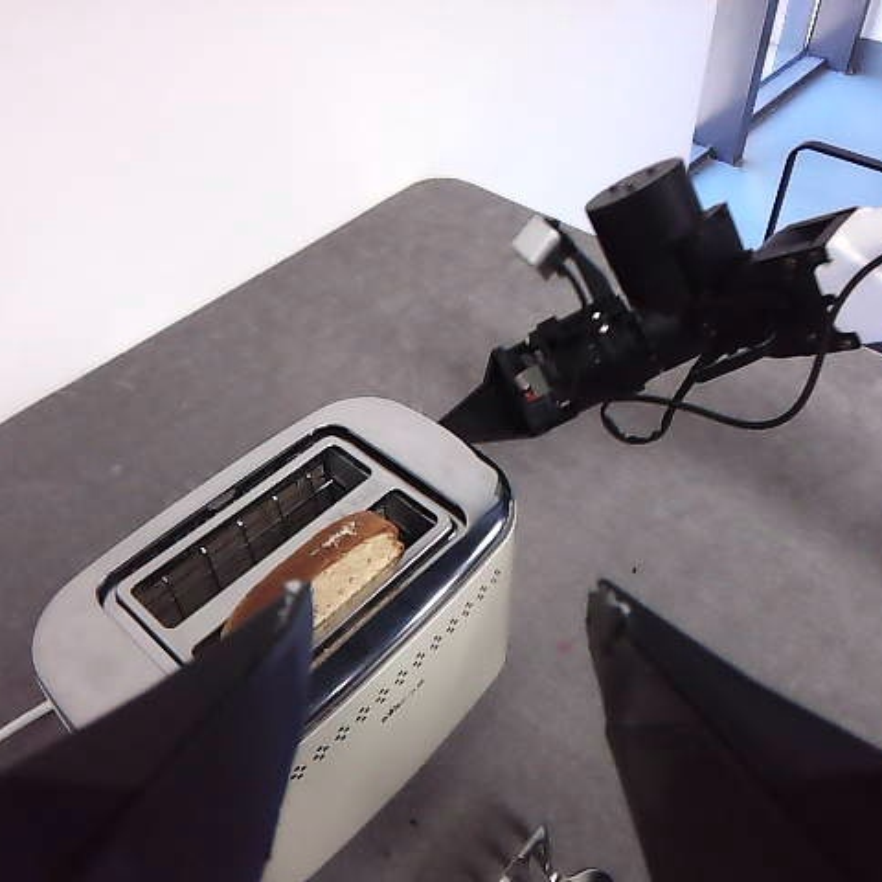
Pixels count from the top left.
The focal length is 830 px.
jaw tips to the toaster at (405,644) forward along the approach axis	243 mm
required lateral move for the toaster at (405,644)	left
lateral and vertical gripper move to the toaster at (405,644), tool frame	24 mm left, 171 mm down
